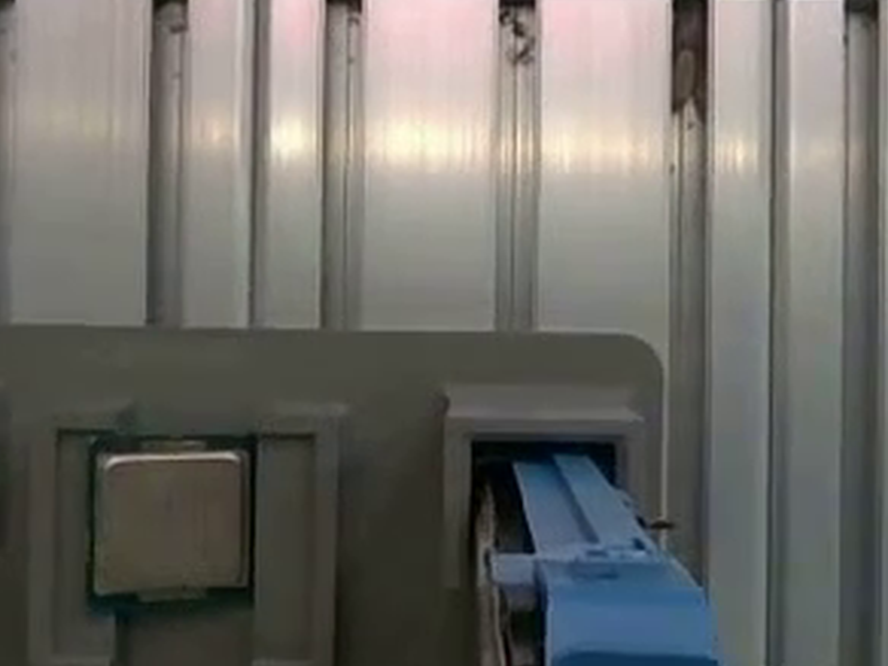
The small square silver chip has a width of 3.1 centimetres.
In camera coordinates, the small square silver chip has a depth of 25.5 centimetres.
